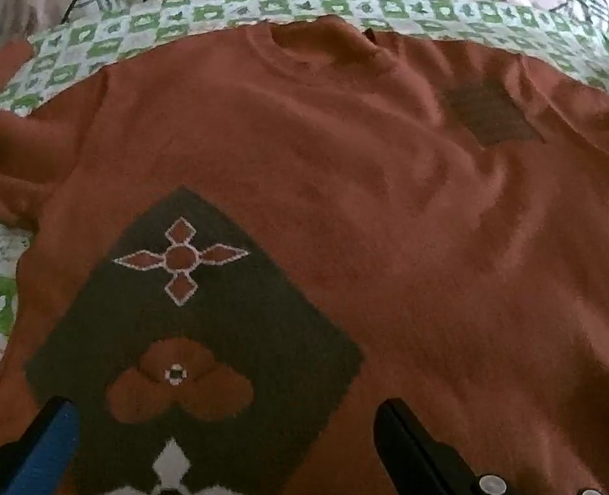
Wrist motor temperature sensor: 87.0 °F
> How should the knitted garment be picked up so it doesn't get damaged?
Pinch a fold of the fabric gently and lift slowly so the knit doesn't snag or stretch.
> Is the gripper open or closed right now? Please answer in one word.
Open
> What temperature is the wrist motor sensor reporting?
The wrist motor sensor is reporting 87.0 °F.
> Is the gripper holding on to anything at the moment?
No, there is nothing held between its fingers.
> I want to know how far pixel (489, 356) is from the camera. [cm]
19.3 cm.
